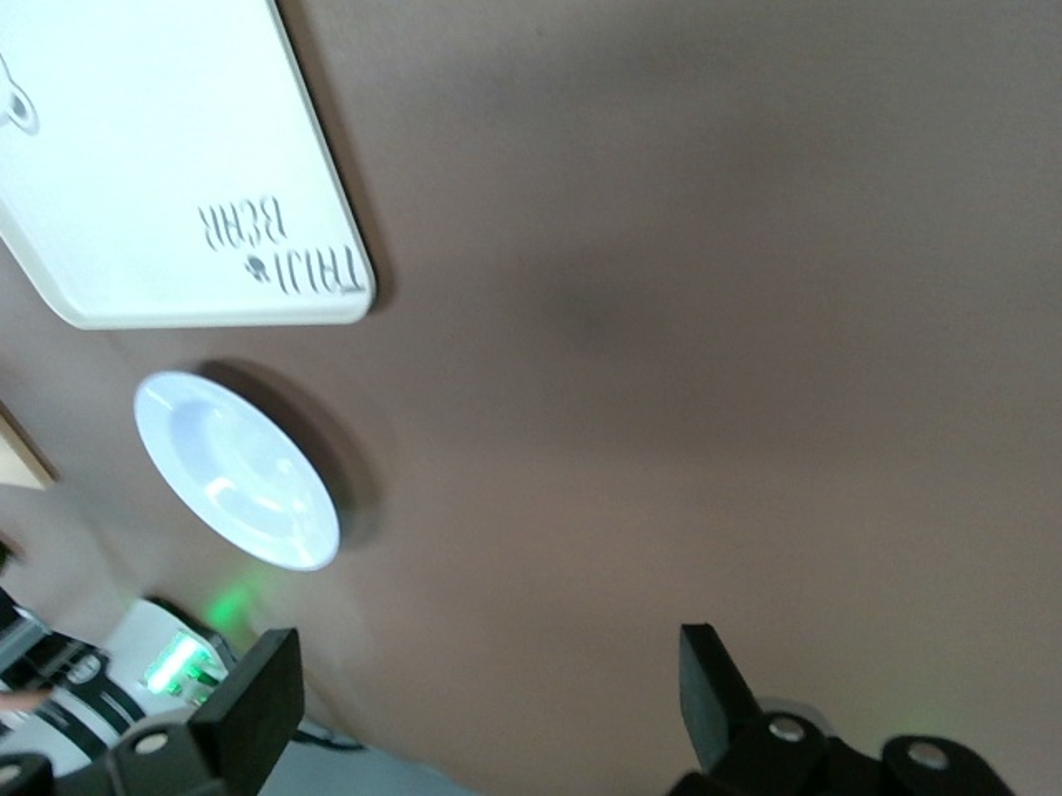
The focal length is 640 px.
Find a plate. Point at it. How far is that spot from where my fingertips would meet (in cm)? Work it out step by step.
Where the fingertips would meet: pixel (492, 634), depth ≈ 16.4 cm
Plate: pixel (238, 471), depth ≈ 61.6 cm
Forward = object depth − fingertip depth = 61.6 − 16.4 = 45.2 cm
Right of the fingertips ≈ -27.5 cm
Down from the fingertips ≈ 0.9 cm
Total distance = √(forward² + right² + down²) = √(45.2² + (-27.5)² + 0.9²) = 52.9 cm
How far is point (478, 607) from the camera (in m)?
0.58
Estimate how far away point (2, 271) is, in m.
0.60
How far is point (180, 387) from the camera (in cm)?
52.5
